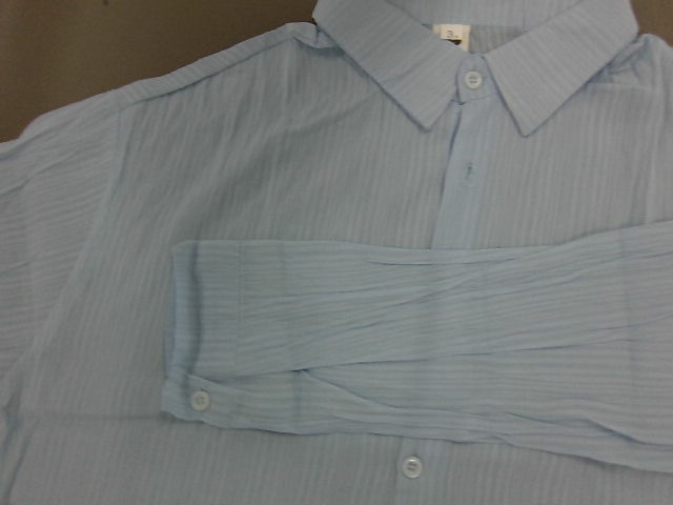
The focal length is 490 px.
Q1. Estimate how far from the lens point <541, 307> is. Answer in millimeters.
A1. 307

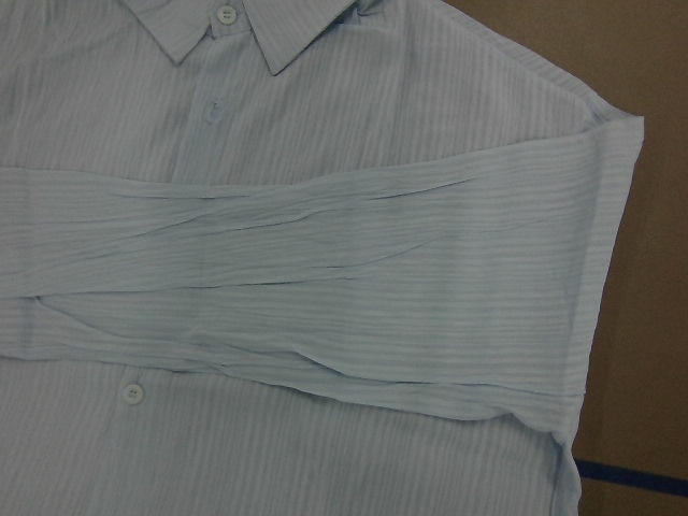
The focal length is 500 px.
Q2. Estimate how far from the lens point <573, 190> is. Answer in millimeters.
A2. 310

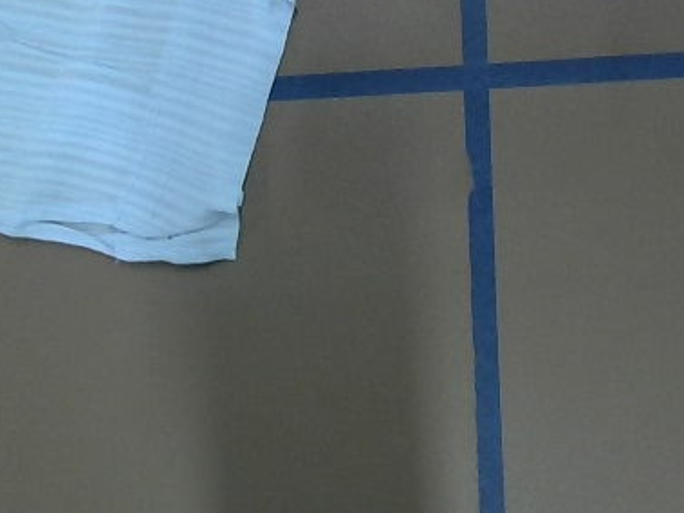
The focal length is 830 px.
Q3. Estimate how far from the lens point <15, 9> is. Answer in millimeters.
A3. 355

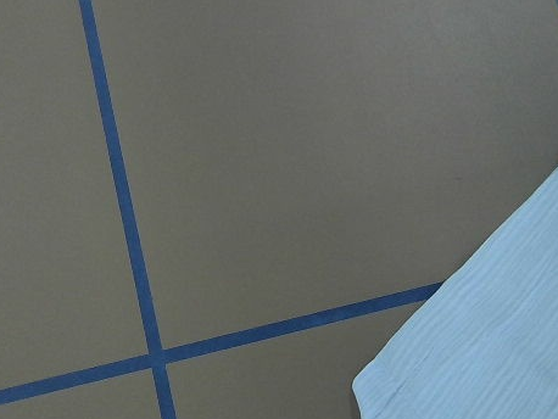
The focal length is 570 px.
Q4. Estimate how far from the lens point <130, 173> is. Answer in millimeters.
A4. 430

